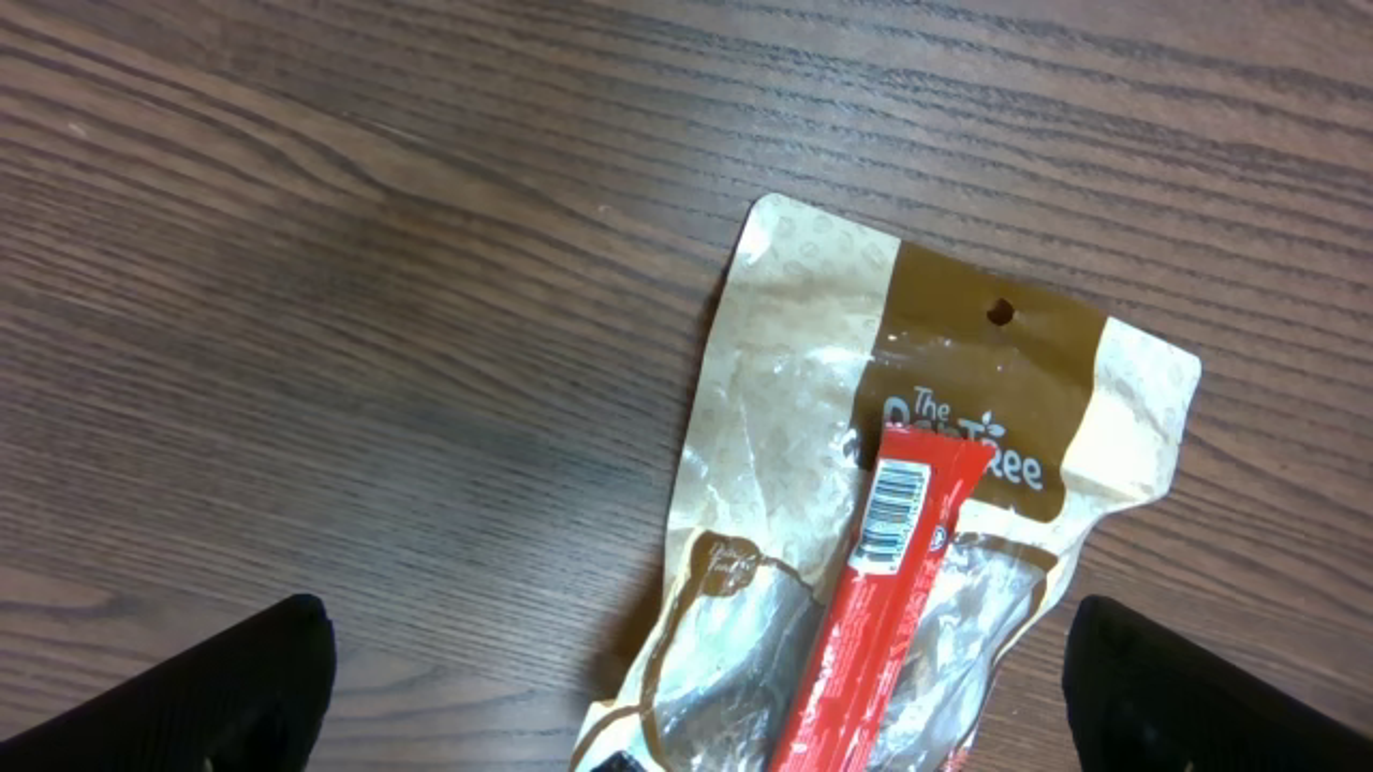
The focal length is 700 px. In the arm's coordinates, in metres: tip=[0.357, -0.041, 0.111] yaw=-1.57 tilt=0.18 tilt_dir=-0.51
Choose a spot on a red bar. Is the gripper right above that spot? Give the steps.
Red bar: at (891, 580)
Going straight down, the gripper lands at: (651, 381)
Offset right in the image ≈ 0.065 m
Offset up in the image ≈ -0.047 m
Image right, in the arm's axes = (cos(yaw), sin(yaw)) = (cos(-1.57), sin(-1.57)) = (0.001, -1.000)
Image up, in the arm's axes = (-sin(yaw), cos(yaw)) = (1.000, 0.001)
Move = offset right × image right + offset up × image up = 0.065 × (0.001, -1.000) + (-0.047) × (1.000, 0.001) = (-0.047, -0.065) m
Goal = tip + move = (0.357, -0.041) + (-0.047, -0.065) = (0.310, -0.106) m
Length of the move = √((-0.047)² + (-0.065)²) = 0.080 m
Lined up (within 0.02 m)? 0.080 ≥ 0.02, so no
